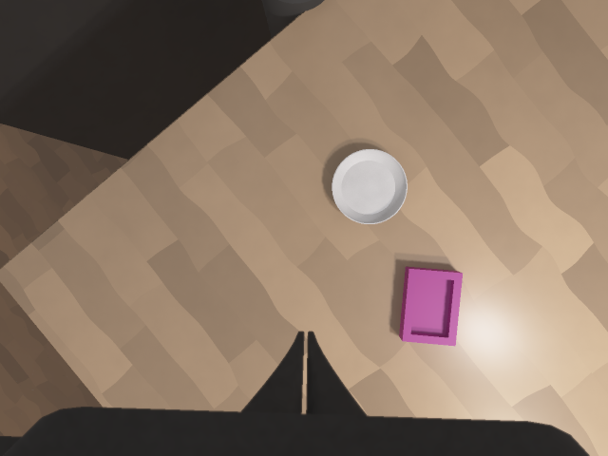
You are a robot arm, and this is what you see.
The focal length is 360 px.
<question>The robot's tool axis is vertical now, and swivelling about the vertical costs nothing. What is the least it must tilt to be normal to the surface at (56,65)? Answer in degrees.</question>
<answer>90</answer>
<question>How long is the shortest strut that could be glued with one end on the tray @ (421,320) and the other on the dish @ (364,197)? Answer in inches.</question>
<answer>2.3</answer>
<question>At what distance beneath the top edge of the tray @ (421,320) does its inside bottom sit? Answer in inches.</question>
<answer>0.3</answer>
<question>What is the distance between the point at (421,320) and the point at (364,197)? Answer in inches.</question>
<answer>5.9</answer>
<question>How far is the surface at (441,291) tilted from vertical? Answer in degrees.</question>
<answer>90</answer>
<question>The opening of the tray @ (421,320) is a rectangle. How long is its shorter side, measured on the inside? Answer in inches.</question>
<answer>1.6</answer>
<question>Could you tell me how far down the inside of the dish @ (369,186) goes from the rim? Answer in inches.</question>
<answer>0.4</answer>
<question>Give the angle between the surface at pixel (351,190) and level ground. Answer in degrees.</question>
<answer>0</answer>
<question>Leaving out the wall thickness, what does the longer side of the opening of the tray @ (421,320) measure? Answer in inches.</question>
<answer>2.5</answer>
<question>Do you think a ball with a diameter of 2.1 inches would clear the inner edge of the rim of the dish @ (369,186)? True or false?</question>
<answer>True.</answer>
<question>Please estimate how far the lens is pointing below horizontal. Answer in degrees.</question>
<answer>87</answer>
